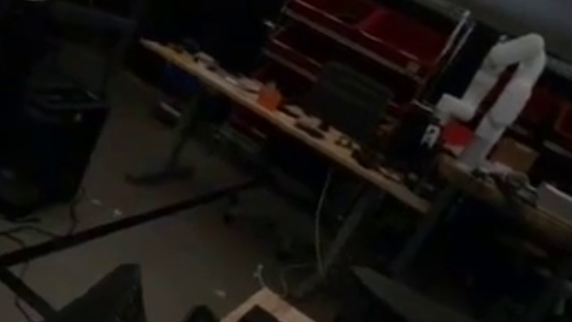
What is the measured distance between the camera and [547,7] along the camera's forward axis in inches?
181.04

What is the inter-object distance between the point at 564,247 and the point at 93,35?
3028mm

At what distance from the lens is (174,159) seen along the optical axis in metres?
3.695

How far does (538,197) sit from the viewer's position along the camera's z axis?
8.432 feet

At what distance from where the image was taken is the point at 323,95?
11.526 ft

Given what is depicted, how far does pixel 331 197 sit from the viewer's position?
10.613ft

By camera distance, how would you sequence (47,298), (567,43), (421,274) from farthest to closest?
(567,43) → (421,274) → (47,298)

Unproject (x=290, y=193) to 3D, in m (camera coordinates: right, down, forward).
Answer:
(0.015, 0.217, 3.700)

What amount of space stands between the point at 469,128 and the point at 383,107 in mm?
753

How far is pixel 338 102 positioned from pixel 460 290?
1.280m

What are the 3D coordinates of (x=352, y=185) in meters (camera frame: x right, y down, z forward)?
(0.350, 0.137, 3.157)

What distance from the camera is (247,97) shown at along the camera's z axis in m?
3.049

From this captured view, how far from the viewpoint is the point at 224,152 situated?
452.4 centimetres

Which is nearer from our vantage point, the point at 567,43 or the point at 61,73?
the point at 61,73

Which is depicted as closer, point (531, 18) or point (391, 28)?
point (391, 28)

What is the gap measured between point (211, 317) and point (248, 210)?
9.676 ft

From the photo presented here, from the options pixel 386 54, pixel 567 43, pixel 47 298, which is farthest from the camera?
pixel 567 43

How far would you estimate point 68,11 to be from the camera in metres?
3.433

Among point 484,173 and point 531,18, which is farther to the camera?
point 531,18

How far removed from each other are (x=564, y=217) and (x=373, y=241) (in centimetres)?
96.4

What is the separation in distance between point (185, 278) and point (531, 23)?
3428 millimetres

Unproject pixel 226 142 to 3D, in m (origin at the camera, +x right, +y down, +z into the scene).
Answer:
(-0.490, -0.150, 4.489)

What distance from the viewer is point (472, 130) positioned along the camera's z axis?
267.9 cm
